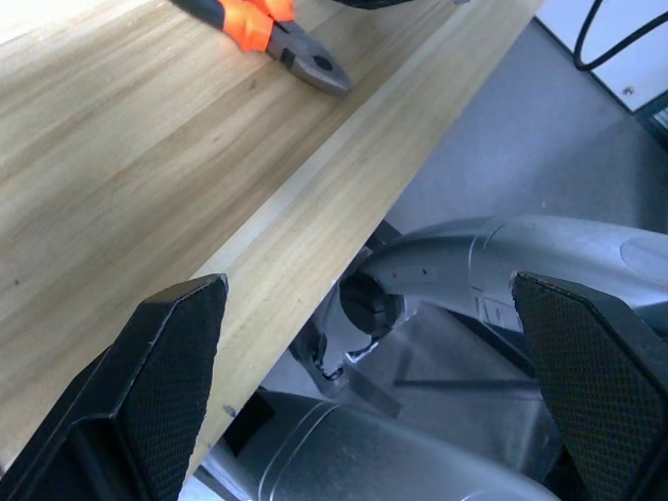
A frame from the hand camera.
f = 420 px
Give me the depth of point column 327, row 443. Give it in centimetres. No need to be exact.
26 cm
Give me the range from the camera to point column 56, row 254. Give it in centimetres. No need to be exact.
16 cm
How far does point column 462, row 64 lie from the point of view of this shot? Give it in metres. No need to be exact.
0.32 m
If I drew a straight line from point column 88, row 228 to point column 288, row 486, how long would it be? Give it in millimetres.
181 mm
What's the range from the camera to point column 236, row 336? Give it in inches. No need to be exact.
7 in
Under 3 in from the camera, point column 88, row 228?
No
